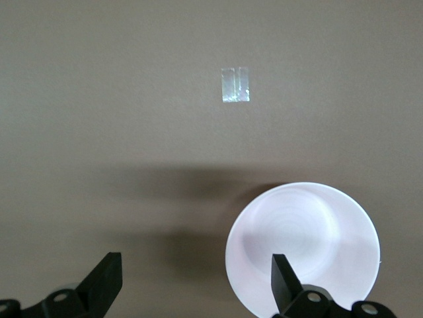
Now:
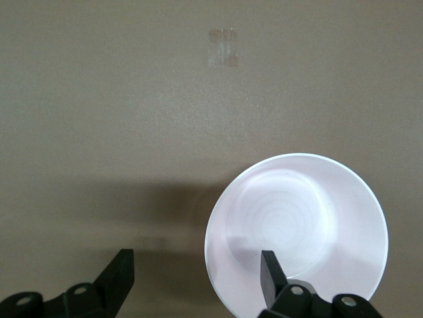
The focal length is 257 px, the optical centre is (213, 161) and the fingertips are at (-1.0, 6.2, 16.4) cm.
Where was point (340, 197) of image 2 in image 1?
[341, 212]
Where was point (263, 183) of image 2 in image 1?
[274, 200]
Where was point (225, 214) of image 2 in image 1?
[243, 227]
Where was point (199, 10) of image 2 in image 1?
[213, 53]
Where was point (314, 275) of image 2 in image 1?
[321, 275]
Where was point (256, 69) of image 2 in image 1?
[264, 102]
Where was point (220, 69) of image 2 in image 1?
[233, 103]
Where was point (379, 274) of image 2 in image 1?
[374, 275]
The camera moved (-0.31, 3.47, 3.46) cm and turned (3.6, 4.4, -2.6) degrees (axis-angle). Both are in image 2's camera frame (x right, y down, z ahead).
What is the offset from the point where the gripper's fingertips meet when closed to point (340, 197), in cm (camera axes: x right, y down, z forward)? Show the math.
Match in image 1: (341, 212)
Lens distortion: small
Without the rotation = (341, 212) rotated by (-3.6, -4.4, 2.6) degrees = (316, 232)
Parallax in y = 232 - 197 = 35 px
Pixels from centre = 232 - 161 = 71 px
Depth = (focal length · move down - pixels from centre · move ahead) / parallax = (257 · 3.47 - 71 · 3.46) / 35 = (891.79 - 245.66) / 35 = 646.13 / 35 = 18.5 cm
Right of the camera = (x - centre x) · depth / focal length = (340 - 213) · 18.5 / 257 = 9.1 cm
Down from the camera = (y - centre y) · depth / focal length = (197 - 161) · 18.5 / 257 = 2.6 cm
Offset = (right, down, depth) - fingertips = (9.1, 2.6, 18.5) - (-1.0, 6.2, 16.4) = (10.1, -3.6, 2.1) cm
Between the fingers? no
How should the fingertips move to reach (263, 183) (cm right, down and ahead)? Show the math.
Match in image 1: (274, 200)
Lens distortion: small
Without the rotation = (274, 200) rotated by (-3.6, -4.4, 2.6) degrees = (252, 218)
Parallax in y = 218 - 183 = 35 px
Pixels from centre = 218 - 161 = 57 px
Depth = (focal length · move down - pixels from centre · move ahead) / parallax = (257 · 3.47 - 57 · 3.46) / 35 = (891.79 - 197.22) / 35 = 694.57 / 35 = 19.8 cm
Right of the camera = (x - centre x) · depth / focal length = (263 - 213) · 19.8 / 257 = 3.9 cm
Down from the camera = (y - centre y) · depth / focal length = (183 - 161) · 19.8 / 257 = 1.7 cm
Offset = (right, down, depth) - fingertips = (3.9, 1.7, 19.8) - (-1.0, 6.2, 16.4) = (4.9, -4.5, 3.4) cm
Between the fingers? no
